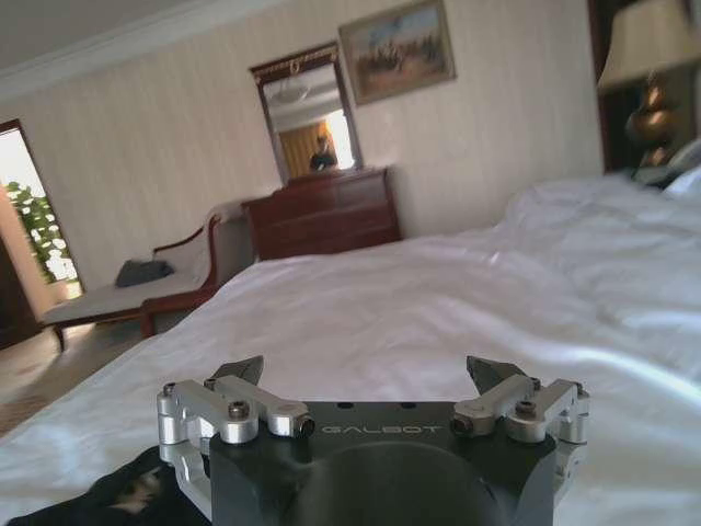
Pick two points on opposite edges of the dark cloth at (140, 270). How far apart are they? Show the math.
Actual span ≈ 44.1 cm
Opposite edges: (118, 275), (169, 265)
Apparent span = √((169 − 118)² + (275 − 265)²) = 52 px
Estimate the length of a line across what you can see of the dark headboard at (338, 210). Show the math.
Actual span ≈ 108.9 cm
Opposite edges: (251, 228), (392, 200)
Apparent span = √((392 − 251)² + (228 − 200)²) = 144 px
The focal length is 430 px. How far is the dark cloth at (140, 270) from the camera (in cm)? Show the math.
Distance from the camera = focal length × actual span ÷ apparent span = 430 × 44.1 ÷ 52 = 364.7 cm
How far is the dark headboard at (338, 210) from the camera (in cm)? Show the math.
Distance from the camera = focal length × actual span ÷ apparent span = 430 × 108.9 ÷ 144 = 325.2 cm
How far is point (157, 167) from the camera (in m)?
3.78
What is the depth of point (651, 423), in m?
0.45
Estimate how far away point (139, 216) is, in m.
3.93
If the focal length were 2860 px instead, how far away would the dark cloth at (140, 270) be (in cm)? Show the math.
Distance from the camera = focal length × actual span ÷ apparent span = 2860 × 44.1 ÷ 52 = 2425.5 cm
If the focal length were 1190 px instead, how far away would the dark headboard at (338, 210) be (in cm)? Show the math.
Distance from the camera = focal length × actual span ÷ apparent span = 1190 × 108.9 ÷ 144 = 899.9 cm
